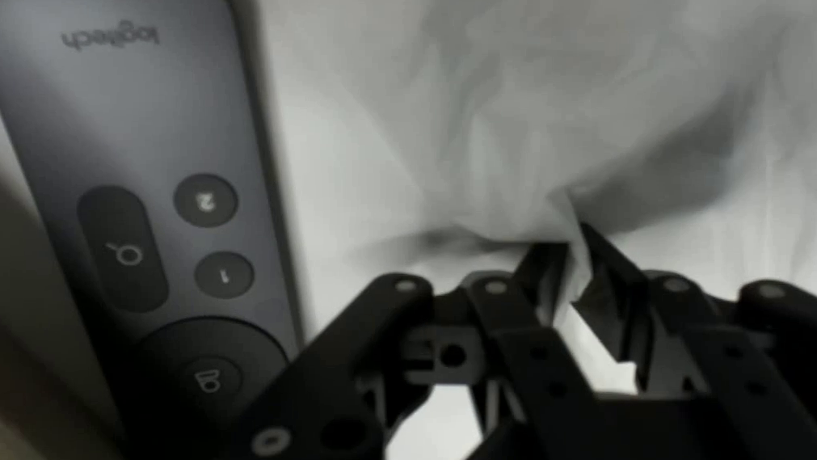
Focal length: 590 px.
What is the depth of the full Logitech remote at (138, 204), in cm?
12.5
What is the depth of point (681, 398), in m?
0.092
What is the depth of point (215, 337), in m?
0.145
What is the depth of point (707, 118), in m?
0.159
